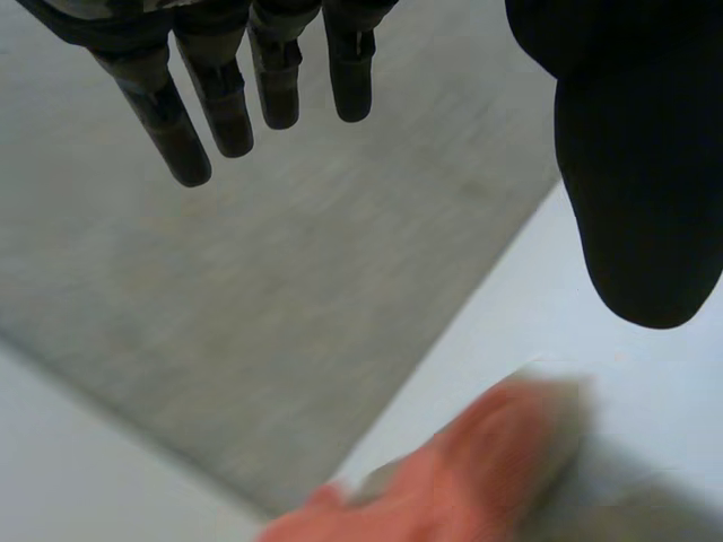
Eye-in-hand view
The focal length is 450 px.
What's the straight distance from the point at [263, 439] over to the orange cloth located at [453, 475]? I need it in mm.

I'd say 479 mm.

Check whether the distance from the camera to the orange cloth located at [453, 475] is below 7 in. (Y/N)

N

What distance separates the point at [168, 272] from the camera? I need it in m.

Roughly 0.634 m.

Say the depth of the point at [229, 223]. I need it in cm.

64.3 cm.

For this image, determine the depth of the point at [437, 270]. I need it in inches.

It's roughly 27.3 in from the lens.

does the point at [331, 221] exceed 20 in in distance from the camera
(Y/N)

Y

